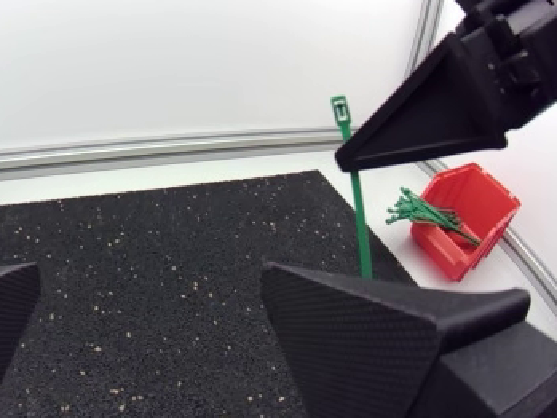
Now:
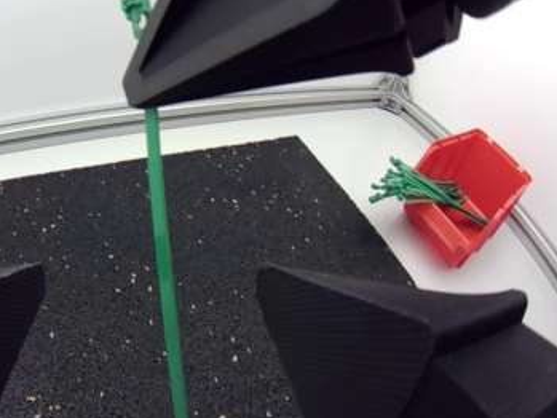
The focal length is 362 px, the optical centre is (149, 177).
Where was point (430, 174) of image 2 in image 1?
[433, 203]
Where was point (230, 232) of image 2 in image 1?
[271, 249]
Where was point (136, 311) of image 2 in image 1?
[201, 313]
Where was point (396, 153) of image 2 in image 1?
[405, 185]
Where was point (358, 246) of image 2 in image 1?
[375, 262]
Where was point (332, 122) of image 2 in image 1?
hidden
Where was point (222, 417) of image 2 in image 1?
[281, 398]
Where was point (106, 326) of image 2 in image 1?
[176, 326]
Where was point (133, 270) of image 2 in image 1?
[194, 279]
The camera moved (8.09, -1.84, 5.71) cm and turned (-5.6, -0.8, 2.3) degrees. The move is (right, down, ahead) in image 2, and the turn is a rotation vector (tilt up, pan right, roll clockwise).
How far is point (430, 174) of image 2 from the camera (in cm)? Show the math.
Match in image 1: (433, 203)
Lens distortion: too large to triangulate
Depth by eye: about 41.4 cm
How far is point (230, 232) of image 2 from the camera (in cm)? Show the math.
Match in image 1: (271, 249)
Lens distortion: too large to triangulate
Depth by eye: about 41.1 cm
